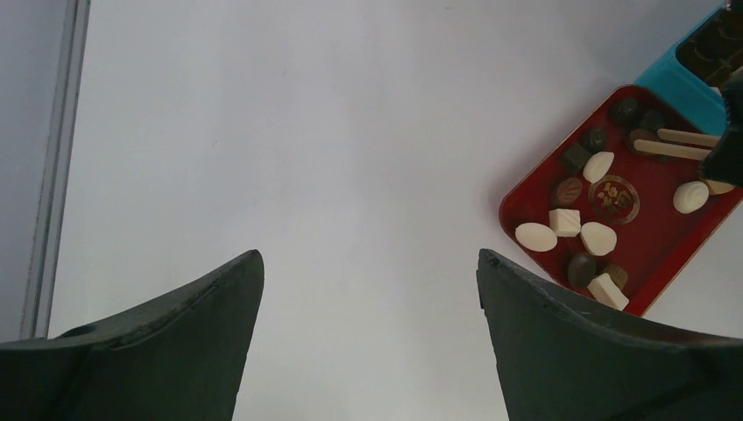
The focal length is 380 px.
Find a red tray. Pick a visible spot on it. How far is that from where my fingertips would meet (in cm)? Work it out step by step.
Where the fingertips would meet: at (369, 257), depth ≈ 14.9 cm
Red tray: at (664, 236), depth ≈ 38.4 cm
Ahead = object depth − fingertip depth = 38.4 − 14.9 = 23.5 cm
Right of the fingertips ≈ 30.2 cm
Down from the fingertips ≈ 0.7 cm
Straight-line distance = √(ahead² + right² + down²) = √(23.5² + 30.2² + 0.7²) = 38.3 cm
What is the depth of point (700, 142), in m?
0.394
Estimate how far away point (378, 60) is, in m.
0.436
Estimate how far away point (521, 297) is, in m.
0.104
